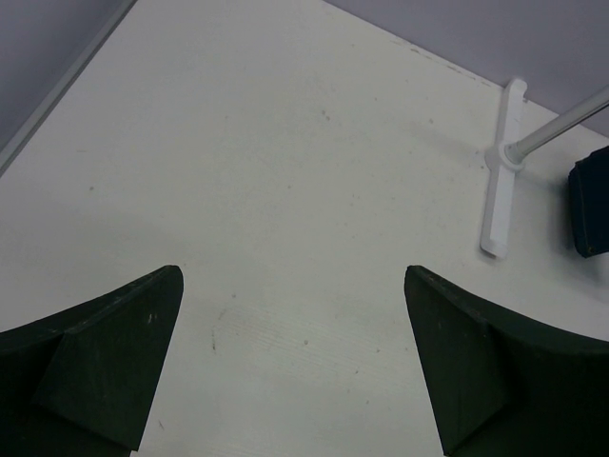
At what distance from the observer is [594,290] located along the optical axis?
535 mm

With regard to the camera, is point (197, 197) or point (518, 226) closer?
point (197, 197)

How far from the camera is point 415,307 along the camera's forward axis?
13.8cm

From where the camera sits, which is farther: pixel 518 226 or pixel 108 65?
pixel 518 226

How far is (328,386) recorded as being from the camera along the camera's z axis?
38.5 cm

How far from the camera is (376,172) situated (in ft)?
1.66

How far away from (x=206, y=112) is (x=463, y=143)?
0.39 meters

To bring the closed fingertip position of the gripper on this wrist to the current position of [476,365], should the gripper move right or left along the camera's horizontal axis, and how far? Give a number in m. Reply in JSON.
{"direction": "right", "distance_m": 0.046}

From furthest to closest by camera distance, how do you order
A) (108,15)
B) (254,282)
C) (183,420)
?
(108,15), (254,282), (183,420)

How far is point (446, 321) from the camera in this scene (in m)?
0.11

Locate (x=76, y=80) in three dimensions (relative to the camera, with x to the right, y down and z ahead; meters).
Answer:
(-0.276, -0.183, 0.440)

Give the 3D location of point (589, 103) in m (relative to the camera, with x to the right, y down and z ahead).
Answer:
(0.353, -0.163, 0.459)

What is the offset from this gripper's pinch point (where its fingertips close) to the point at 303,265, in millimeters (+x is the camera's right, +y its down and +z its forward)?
(1, 20, 278)

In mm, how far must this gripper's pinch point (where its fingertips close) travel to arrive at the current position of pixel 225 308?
257

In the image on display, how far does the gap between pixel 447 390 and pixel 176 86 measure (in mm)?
482

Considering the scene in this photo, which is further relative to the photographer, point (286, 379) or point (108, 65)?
point (108, 65)

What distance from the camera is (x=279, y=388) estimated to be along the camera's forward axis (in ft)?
1.22

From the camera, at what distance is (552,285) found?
0.52 metres

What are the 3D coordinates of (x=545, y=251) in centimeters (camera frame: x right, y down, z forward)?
(34.9, 2.7, 53.8)

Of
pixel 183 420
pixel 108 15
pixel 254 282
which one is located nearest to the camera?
pixel 183 420

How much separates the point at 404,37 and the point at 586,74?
0.31 meters

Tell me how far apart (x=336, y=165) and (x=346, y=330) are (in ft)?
0.70

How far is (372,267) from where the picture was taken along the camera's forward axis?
451mm

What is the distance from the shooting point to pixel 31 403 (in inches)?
2.76

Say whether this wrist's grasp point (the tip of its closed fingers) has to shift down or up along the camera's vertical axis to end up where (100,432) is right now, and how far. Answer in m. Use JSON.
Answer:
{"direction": "down", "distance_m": 0.034}

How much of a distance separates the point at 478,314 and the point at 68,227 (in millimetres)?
403

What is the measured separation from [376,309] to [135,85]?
0.40 m
